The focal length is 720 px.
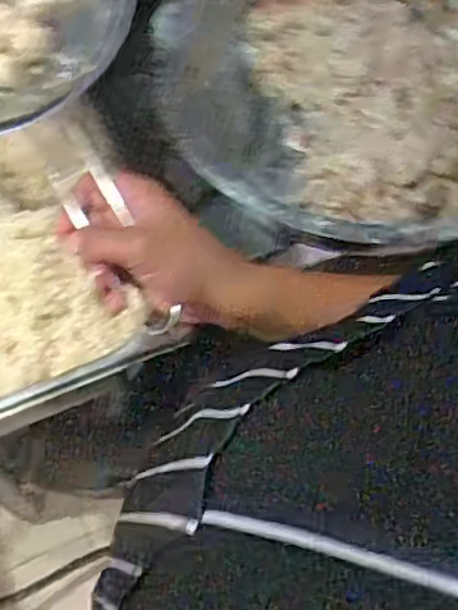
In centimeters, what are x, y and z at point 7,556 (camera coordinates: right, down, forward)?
(-39.4, 44.5, 128.9)

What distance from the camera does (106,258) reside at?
43.2cm

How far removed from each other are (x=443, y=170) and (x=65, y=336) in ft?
1.06

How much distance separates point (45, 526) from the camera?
1.30m

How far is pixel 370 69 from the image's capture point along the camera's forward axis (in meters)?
0.62

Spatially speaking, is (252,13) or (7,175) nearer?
(7,175)

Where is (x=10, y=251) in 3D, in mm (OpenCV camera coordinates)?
(-162, -40, 527)

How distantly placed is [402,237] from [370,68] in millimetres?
211

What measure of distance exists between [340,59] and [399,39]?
53 millimetres

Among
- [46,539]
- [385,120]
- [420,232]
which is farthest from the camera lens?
[46,539]

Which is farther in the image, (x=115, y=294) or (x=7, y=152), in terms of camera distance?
(x=7, y=152)

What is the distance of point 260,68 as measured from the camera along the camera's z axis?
0.68m

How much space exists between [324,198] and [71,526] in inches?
37.13

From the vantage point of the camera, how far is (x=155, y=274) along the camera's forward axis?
43.3 cm

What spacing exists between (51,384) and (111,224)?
10.8cm

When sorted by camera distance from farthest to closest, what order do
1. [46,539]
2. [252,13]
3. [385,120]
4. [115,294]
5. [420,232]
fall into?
[46,539] → [252,13] → [385,120] → [420,232] → [115,294]

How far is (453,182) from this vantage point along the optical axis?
1.920ft

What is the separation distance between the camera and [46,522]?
1273 millimetres

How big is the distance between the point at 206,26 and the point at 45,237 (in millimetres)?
269

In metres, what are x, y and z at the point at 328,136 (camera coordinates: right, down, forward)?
(0.085, -0.145, 0.616)

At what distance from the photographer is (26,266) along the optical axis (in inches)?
20.64

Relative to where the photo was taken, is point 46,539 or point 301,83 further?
point 46,539

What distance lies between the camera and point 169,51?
24.95 inches
